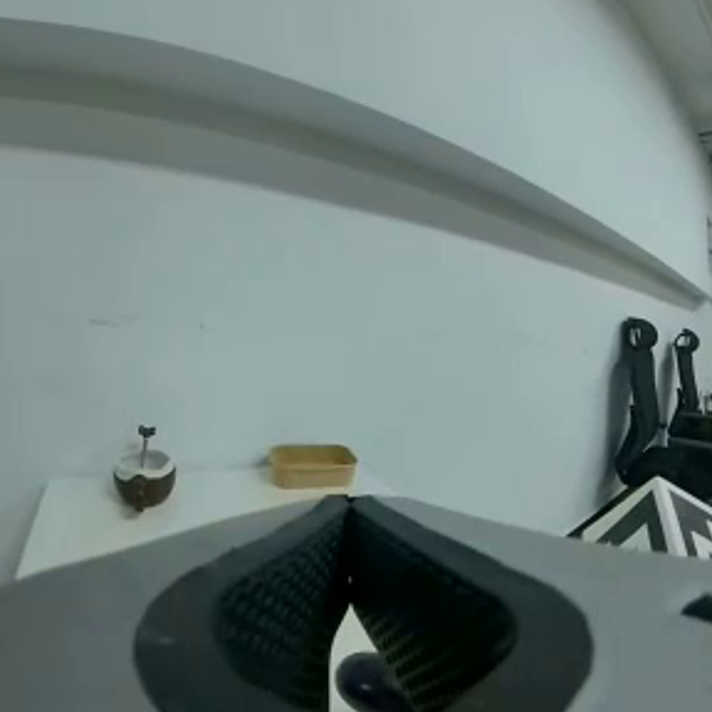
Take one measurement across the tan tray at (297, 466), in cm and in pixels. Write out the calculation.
Actual size ≈ 16.2 cm
Opposite edges: (273, 467), (354, 467)
Apparent size = 354 - 273 = 81 px
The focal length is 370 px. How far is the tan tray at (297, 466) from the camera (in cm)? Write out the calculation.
Distance = focal length * actual size / apparent size = 370 * 16.2 / 81 = 74.0 cm
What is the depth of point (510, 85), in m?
0.988
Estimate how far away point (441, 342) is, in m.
1.043
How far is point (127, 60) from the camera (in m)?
0.537
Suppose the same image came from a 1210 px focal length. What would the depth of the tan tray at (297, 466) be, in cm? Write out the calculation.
Distance = focal length * actual size / apparent size = 1210 * 16.2 / 81 = 242.0 cm
